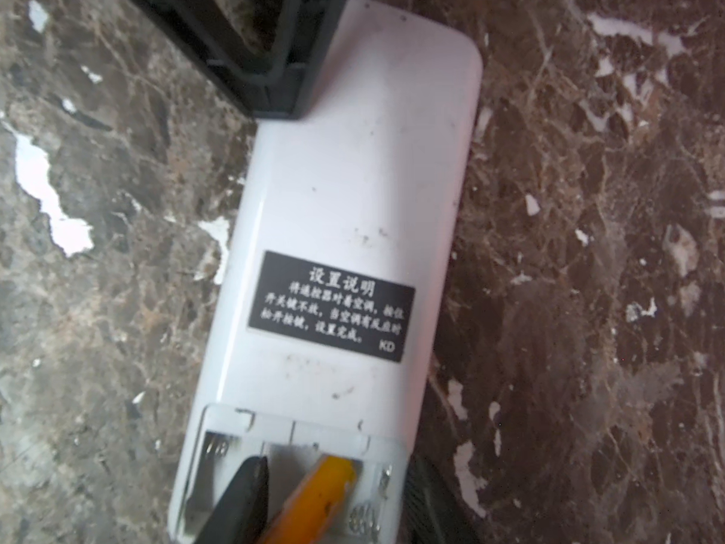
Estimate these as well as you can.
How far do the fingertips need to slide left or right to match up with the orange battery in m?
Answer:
left: 0.004
